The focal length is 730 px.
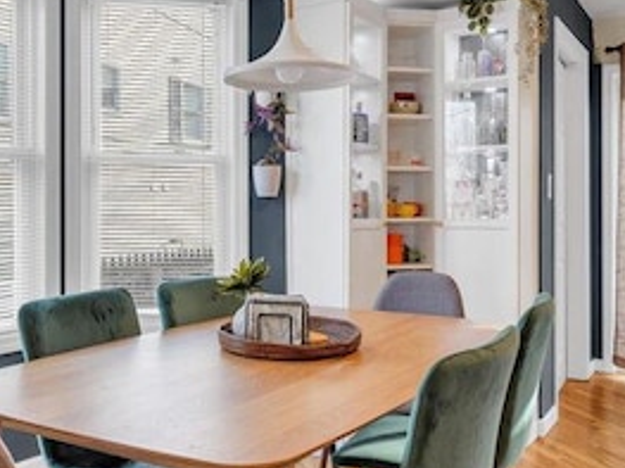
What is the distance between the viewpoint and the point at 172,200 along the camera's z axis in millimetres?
3685

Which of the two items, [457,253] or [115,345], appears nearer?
[115,345]

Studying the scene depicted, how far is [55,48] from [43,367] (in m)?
1.94

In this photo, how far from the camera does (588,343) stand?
5218 mm

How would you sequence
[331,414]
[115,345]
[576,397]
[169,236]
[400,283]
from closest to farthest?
[331,414], [115,345], [400,283], [169,236], [576,397]

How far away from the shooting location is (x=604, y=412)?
14.4 ft

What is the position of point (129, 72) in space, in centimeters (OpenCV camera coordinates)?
(-92, -81, 355)

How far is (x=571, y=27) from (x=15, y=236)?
352 centimetres

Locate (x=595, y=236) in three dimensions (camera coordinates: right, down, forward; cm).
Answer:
(199, 1, 531)

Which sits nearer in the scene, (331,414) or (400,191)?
(331,414)

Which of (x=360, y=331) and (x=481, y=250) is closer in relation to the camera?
(x=360, y=331)

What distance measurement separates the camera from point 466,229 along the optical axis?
3.96m

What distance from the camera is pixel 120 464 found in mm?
1996

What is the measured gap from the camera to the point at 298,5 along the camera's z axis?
3671mm

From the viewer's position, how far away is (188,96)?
3714 millimetres

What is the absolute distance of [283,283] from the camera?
12.6 feet

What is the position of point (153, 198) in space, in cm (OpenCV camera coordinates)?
(-81, -18, 363)

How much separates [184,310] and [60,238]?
3.18ft

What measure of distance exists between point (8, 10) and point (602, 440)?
3587 millimetres

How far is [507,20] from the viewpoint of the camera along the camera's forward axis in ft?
12.2

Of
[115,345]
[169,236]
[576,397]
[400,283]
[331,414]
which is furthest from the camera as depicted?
[576,397]

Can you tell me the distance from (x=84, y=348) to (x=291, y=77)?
1.06m

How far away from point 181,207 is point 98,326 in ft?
4.87
